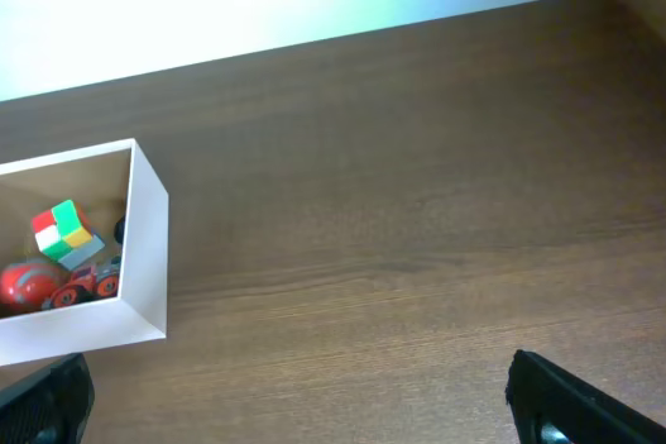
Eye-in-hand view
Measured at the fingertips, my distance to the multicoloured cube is 0.427 m.
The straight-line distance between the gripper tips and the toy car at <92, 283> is 0.370 m.
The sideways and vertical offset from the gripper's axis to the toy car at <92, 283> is 0.198 m to the left and 0.151 m down.
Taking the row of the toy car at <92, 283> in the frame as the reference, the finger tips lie below it.
